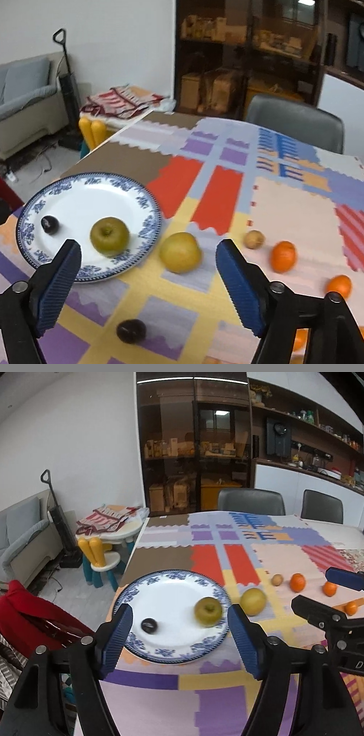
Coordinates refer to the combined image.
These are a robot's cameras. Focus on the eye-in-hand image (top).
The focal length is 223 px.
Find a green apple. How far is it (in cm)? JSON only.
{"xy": [109, 235], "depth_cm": 24.7}
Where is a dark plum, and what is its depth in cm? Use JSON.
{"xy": [49, 223], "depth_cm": 28.3}
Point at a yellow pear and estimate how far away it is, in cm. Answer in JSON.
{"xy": [180, 252], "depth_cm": 23.2}
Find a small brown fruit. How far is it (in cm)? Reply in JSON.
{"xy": [253, 238], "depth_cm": 26.4}
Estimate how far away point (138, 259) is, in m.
0.254
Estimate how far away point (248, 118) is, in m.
0.634
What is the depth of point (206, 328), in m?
0.193
